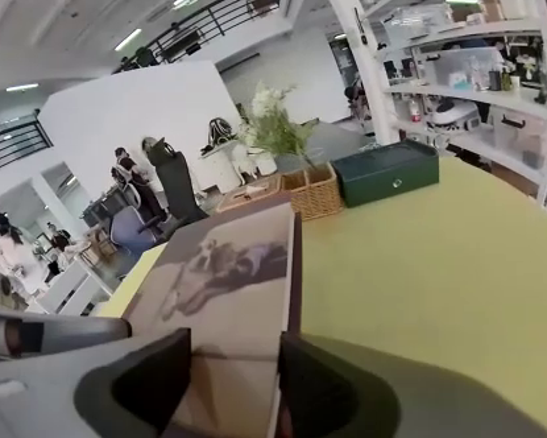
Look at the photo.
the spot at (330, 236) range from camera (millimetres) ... 430
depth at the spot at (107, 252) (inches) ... 114.0
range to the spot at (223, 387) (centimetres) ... 7.8
